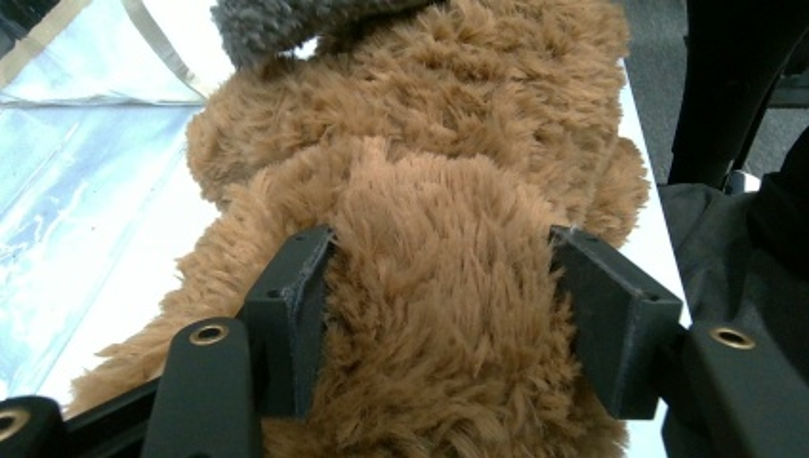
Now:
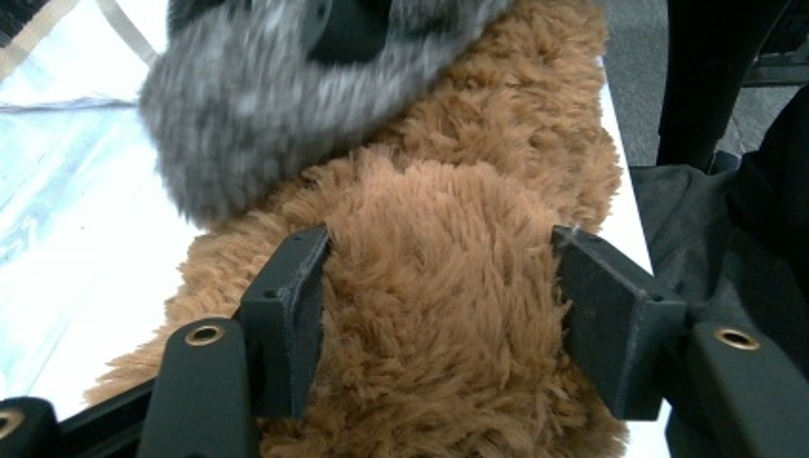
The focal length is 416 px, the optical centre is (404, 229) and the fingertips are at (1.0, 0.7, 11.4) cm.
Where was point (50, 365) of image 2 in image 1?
[59, 365]
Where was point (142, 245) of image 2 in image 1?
[153, 247]
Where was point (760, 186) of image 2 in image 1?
[783, 207]
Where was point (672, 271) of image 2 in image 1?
[691, 291]
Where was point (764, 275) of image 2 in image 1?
[787, 298]
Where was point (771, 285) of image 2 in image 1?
[797, 309]
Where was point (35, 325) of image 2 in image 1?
[42, 326]
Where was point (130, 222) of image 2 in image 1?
[142, 224]
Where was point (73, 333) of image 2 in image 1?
[82, 334]
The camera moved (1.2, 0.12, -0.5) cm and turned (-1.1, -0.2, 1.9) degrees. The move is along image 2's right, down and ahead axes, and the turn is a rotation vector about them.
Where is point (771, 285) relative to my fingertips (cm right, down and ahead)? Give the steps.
Same point in image 1: (797, 309)
Lens distortion: small
Corrected for the turn = (797, 309) rotated by (1.1, 0.2, -1.9) degrees = (801, 288)
Disparity in x = 801 - 771 = 30 px
Pixels from centre = 801 - 404 = 397 px
Depth = (focal length * move right - pixels from centre * move ahead) / disparity = (416 * 1.2 - 397 * (-0.5)) / 30 = (499.2 - (-198.5)) / 30 = 697.7 / 30 = 23.3 cm
Right of the camera ≈ 20.8 cm
Down from the camera ≈ 3.2 cm
Offset = (right, down, depth) - fingertips = (20.8, 3.2, 23.3) - (1.0, 0.7, 11.4) = (19.8, 2.5, 11.9) cm
Between the fingers? no
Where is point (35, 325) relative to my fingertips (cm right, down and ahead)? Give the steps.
Same point in image 1: (42, 326)
Lens distortion: small, but there's too little parallax to triangulate reliably
Depth ≈ 22.9 cm
Right of the camera ≈ -20.6 cm
Down from the camera ≈ 5.4 cm
Offset = (right, down, depth) - fingertips = (-20.6, 5.4, 22.9) - (1.0, 0.7, 11.4) = (-21.6, 4.7, 11.5) cm
Between the fingers? no
